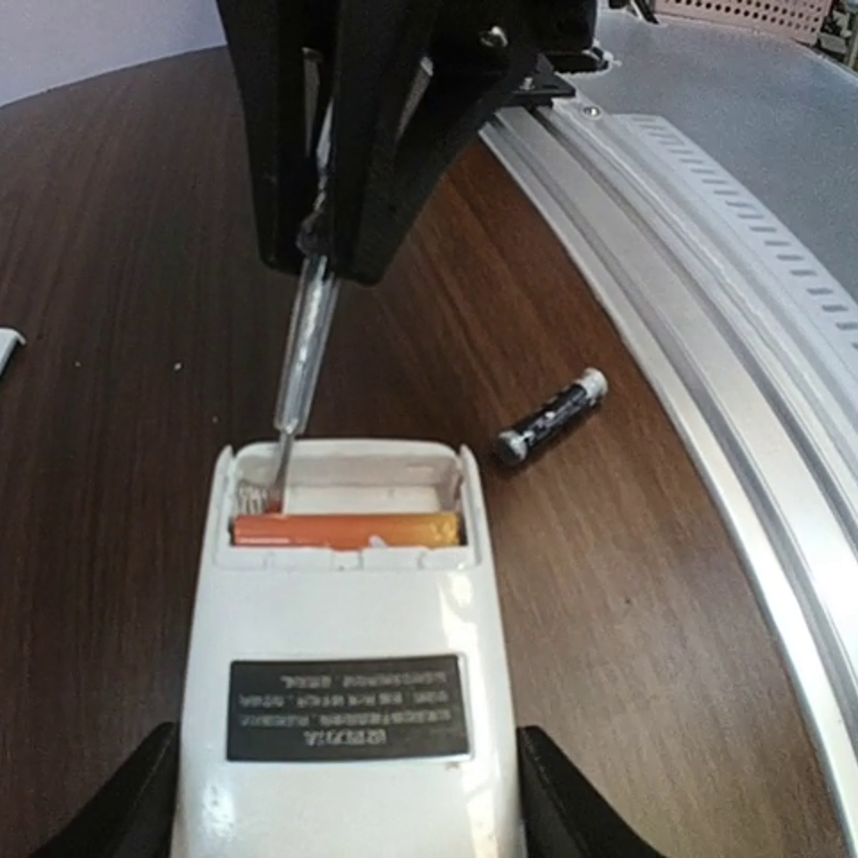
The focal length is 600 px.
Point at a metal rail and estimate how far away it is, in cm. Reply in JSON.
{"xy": [757, 360], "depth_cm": 18.0}
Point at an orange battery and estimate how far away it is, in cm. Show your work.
Pixel: (347, 529)
Endpoints: (233, 534), (460, 529)
Size in the image = √((460 - 233)² + (534 - 529)²) = 227 px
Actual size ≈ 4.3 cm
Depth = focal length · actual size / size in the image = 600 · 4.3 / 227 = 11.4 cm
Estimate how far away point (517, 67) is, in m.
0.113
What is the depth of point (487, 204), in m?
0.248
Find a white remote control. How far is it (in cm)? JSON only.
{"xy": [347, 680], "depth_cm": 8.8}
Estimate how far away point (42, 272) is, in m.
0.252
